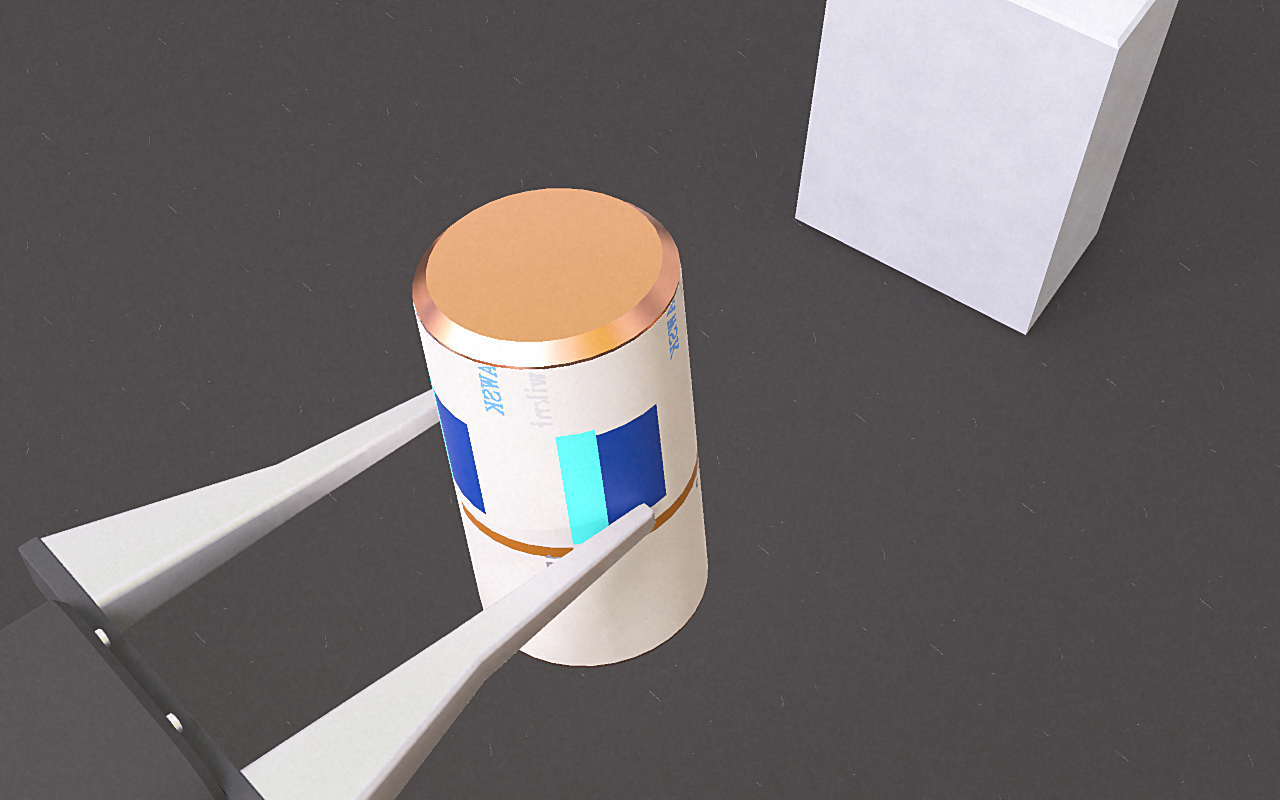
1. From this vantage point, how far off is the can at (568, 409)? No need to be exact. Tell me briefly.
The depth is 0.43 m.
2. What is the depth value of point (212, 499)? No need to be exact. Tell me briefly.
Estimated at 0.47 m.
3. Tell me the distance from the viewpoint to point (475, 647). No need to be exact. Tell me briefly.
Estimated at 0.43 m.
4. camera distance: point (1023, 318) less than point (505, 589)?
no
